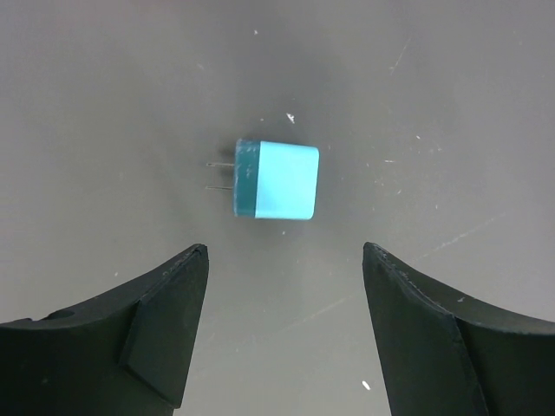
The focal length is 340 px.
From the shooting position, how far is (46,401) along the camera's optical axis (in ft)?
0.188

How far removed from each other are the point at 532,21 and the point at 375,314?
198mm

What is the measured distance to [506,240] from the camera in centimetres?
21.8

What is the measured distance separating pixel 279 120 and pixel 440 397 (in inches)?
6.34

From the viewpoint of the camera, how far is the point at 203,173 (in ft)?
0.664

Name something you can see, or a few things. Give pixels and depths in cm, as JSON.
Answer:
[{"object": "teal plug", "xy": [286, 182], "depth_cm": 18.0}]

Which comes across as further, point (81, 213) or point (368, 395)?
point (368, 395)

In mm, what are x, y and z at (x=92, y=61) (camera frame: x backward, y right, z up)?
(-189, -107, 83)

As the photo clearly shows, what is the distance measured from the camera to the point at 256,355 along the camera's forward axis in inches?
8.84

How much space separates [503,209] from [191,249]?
0.195 metres

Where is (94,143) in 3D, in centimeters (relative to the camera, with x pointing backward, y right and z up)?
(-19.7, -11.0, 3.8)

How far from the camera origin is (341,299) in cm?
22.0

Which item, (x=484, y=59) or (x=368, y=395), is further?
(x=368, y=395)

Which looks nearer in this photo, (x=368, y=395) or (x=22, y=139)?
(x=22, y=139)

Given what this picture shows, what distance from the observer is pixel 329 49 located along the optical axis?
194 mm

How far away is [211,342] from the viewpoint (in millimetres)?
222

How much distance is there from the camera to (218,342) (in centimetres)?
22.2

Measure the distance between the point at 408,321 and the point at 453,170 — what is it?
0.148 m
